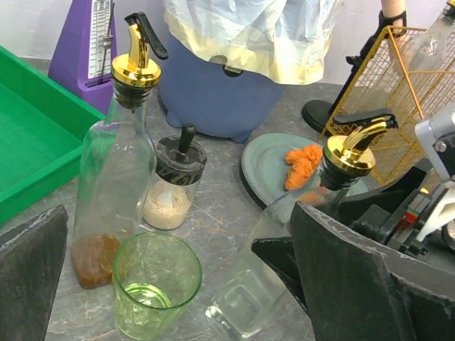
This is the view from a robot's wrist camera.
Which horizontal direction must the bottle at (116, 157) itself travel to be centred in the picture?
(A) left
(B) right
Answer: (B) right
Does moving the gripper forward 4 inches result in the fingertips stopping short of the shaker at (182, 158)?
(A) Yes
(B) No
Answer: (A) Yes
